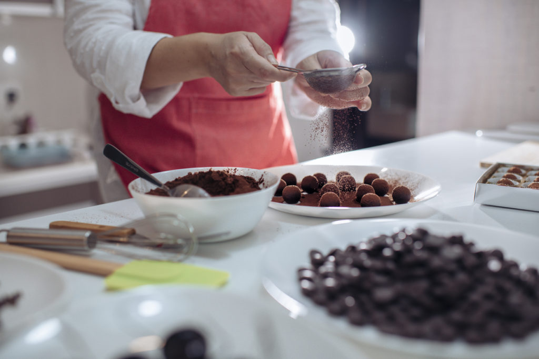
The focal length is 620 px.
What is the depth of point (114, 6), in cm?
104.0
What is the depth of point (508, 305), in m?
0.532
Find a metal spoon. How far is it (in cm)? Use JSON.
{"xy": [150, 178], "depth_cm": 76.5}
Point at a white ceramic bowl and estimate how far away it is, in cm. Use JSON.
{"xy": [211, 207], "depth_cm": 68.2}
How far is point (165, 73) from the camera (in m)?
0.980
